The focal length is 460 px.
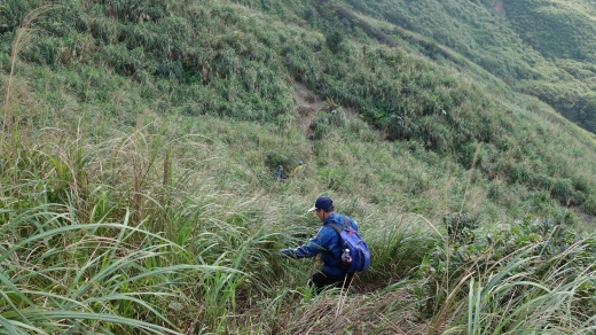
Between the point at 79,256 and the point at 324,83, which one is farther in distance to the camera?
the point at 324,83

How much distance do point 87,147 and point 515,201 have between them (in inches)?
489

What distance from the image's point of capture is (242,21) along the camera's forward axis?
16397 mm

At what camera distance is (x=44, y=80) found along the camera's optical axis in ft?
31.1

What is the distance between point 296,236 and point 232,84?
9987mm

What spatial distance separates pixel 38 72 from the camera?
9855mm

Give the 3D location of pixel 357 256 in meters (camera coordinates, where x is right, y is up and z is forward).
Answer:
(0.46, -0.68, 3.56)

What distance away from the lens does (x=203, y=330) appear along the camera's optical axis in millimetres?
2248

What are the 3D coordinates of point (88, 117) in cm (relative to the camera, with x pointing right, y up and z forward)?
(-333, 80, 746)

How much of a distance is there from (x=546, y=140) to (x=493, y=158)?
4549 millimetres

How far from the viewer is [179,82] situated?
505 inches

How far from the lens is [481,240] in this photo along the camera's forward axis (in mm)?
3002

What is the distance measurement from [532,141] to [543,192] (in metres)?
4.25

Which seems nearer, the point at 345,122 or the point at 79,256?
the point at 79,256

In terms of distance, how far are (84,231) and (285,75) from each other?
13715 millimetres

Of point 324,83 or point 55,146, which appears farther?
point 324,83

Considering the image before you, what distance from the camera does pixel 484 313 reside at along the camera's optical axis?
85.9 inches

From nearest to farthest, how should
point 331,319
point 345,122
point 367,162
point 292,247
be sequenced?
point 331,319 < point 292,247 < point 367,162 < point 345,122

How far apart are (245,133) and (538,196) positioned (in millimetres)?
9013

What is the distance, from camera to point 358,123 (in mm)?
15040

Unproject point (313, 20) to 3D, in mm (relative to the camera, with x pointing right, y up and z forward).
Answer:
(788, 7464, 23275)

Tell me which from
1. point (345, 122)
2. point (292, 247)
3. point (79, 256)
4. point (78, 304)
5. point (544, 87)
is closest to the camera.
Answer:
point (78, 304)

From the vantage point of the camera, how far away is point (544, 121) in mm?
22071
